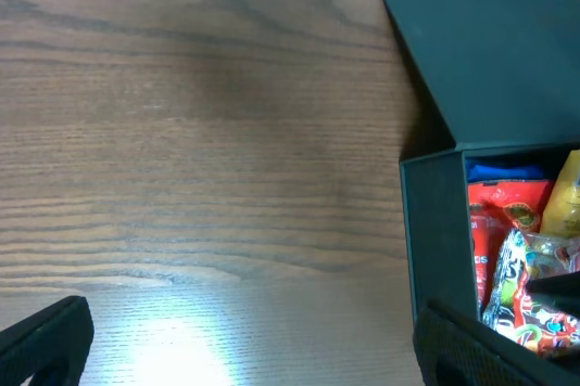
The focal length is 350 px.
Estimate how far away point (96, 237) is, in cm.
30.0
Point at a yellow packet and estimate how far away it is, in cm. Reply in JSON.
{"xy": [569, 211], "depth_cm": 27.3}
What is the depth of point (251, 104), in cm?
31.9
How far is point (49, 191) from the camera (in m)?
0.298
